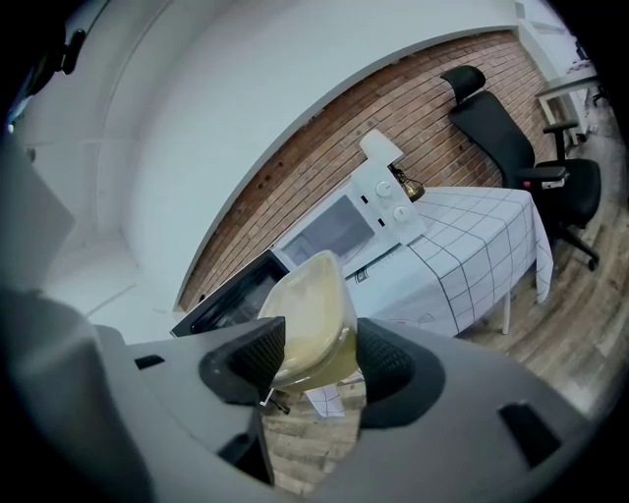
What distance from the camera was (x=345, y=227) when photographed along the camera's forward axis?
45.5 cm

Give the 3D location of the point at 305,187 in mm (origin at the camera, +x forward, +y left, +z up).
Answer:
(827, 71, 358)

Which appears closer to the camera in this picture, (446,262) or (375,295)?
(446,262)

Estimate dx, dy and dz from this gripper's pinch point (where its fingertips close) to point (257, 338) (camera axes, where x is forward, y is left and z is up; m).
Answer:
(-0.043, 0.023, 0.009)

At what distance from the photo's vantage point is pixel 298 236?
47.2 cm

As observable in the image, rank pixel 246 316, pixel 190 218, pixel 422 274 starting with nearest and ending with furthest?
pixel 422 274 < pixel 246 316 < pixel 190 218

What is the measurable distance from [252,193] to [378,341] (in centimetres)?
103.7

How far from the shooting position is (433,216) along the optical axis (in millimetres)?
387

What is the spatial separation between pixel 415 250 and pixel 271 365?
15.45 inches

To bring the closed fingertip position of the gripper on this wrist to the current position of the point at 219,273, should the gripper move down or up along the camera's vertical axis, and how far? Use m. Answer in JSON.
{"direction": "down", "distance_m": 0.180}

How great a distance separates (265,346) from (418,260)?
35.0 cm

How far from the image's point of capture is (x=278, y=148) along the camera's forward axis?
2.395ft

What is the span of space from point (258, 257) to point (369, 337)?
39.7 centimetres

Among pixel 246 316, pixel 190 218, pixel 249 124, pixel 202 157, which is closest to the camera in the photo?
pixel 246 316

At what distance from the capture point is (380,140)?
54.8 cm

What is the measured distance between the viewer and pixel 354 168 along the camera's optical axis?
0.74 m

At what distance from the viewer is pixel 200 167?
2.433 feet

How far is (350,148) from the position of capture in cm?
70.6

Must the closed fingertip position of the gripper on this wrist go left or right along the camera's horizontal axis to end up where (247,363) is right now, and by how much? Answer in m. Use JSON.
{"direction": "left", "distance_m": 0.026}

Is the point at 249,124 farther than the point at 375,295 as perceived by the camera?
Yes

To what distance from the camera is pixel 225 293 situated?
297mm

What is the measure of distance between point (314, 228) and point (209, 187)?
81.3 centimetres

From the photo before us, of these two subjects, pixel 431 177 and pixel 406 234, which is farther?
pixel 431 177

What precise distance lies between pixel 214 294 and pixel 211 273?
50.02 inches

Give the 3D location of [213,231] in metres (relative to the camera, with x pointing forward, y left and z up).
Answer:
(0.993, 0.787, 0.130)

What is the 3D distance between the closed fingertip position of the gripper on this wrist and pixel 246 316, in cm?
28.7

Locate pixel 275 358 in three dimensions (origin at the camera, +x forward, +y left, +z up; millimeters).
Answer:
(82, 27, -71)
